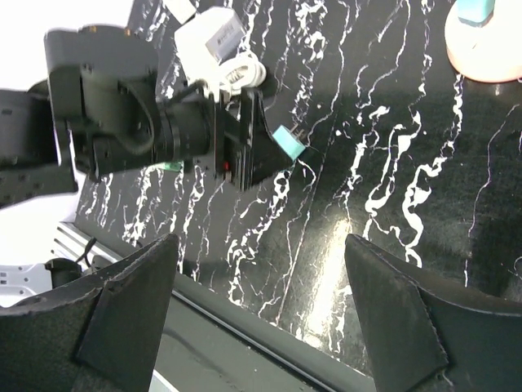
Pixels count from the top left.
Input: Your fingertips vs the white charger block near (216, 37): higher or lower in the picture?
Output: lower
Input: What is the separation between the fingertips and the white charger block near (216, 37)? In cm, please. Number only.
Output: 20.0
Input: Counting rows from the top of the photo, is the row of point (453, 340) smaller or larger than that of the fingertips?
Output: larger
